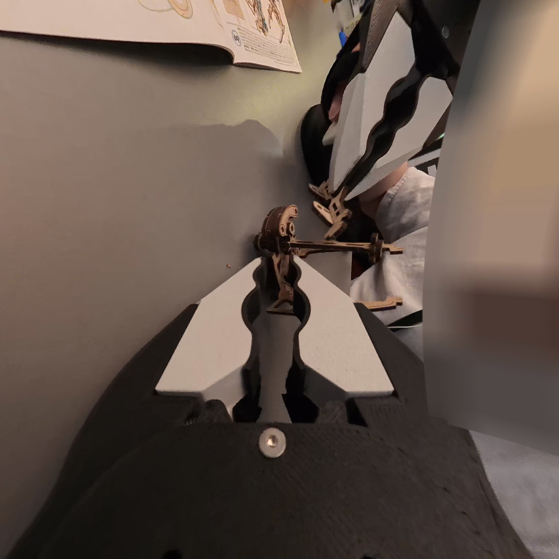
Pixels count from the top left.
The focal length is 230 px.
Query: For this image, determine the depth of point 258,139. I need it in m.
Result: It's roughly 0.182m from the lens.
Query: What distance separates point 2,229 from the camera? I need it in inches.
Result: About 2.6in from the camera.
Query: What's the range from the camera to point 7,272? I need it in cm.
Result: Depth: 6.5cm.
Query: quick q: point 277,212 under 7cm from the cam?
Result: Nope
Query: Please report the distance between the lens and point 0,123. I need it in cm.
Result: Around 6.7cm.
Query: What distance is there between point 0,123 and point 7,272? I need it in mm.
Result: Just about 43mm.
